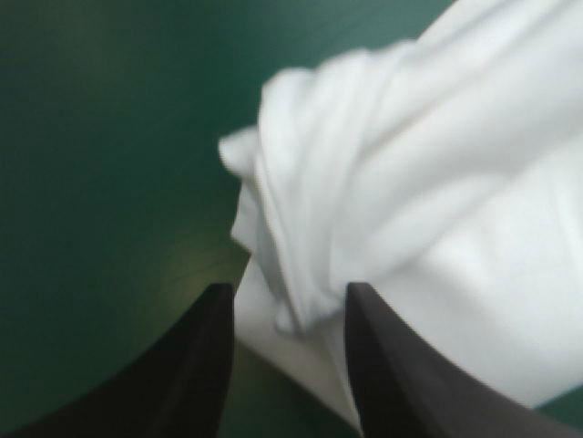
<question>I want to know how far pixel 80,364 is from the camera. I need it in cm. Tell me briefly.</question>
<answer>Looking through the camera, pixel 80,364 is about 18.1 cm away.</answer>
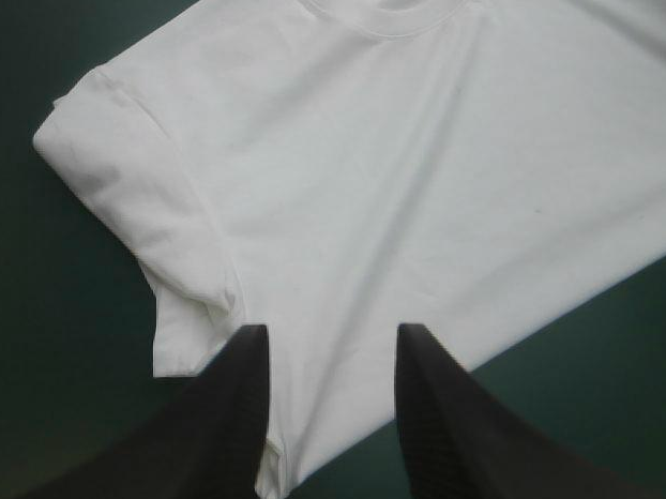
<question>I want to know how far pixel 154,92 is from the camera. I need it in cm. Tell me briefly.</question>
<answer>Looking through the camera, pixel 154,92 is about 37.3 cm away.</answer>
